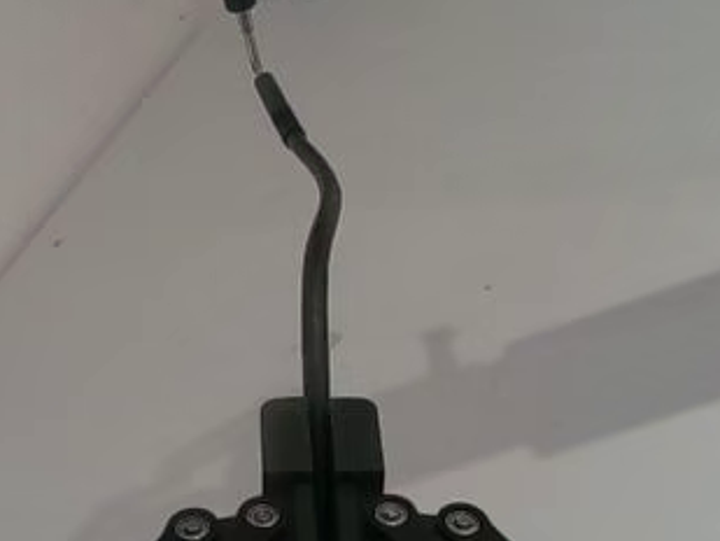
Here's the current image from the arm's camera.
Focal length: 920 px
Which one is deeper in the image, the point at [593, 155] or the point at [19, 145]?
Probably the point at [19, 145].
Which is farther away in this picture, the point at [485, 453] or the point at [353, 260]?
The point at [353, 260] is the farther one.
Estimate depth: the point at [192, 31]. Give it in centimetres.
Its depth is about 95 cm.
dist the point at [150, 166] to the point at [353, 260], in centimetres?
That's roughly 27 cm.
what's the real distance the point at [593, 155] to the point at [192, 31]
Give it in centimetres.
I'd say 56 cm.
